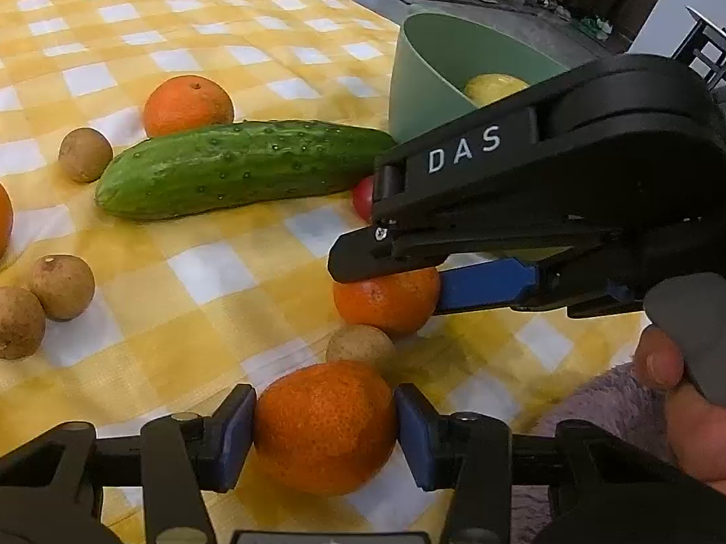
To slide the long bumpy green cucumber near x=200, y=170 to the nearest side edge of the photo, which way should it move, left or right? left
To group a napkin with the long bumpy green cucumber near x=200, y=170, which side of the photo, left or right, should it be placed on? left
